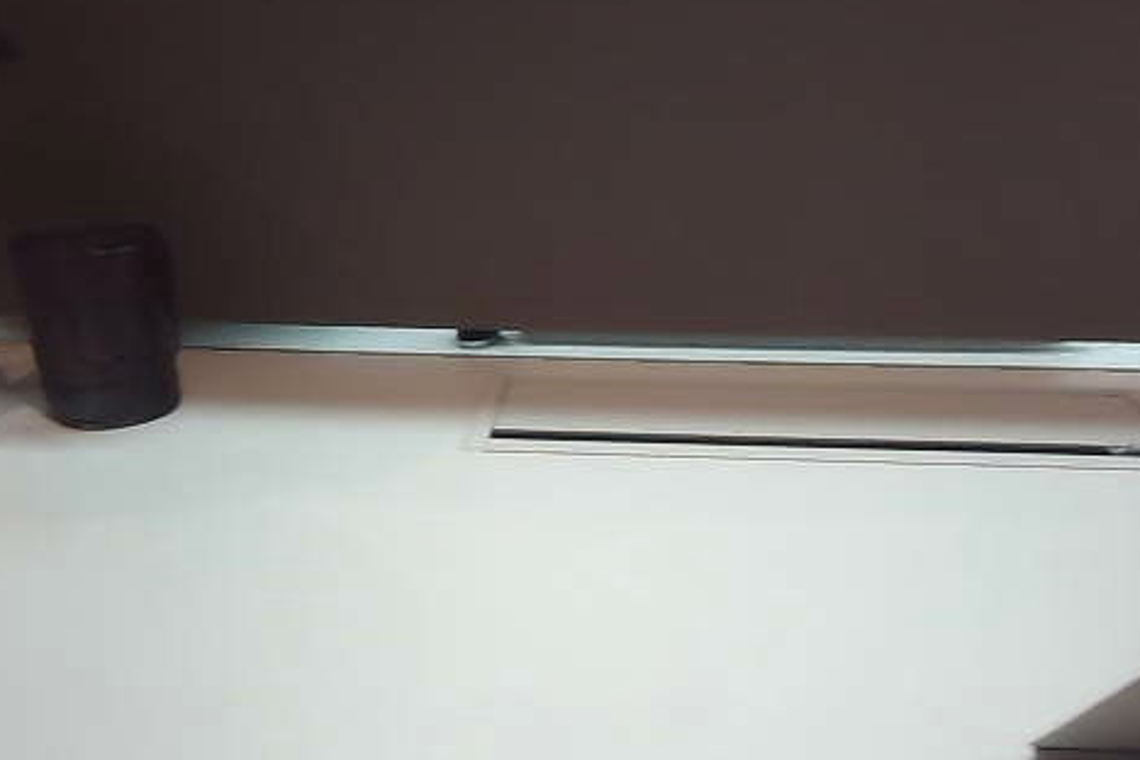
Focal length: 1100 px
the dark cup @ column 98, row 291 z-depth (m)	0.583
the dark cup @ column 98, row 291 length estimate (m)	0.106
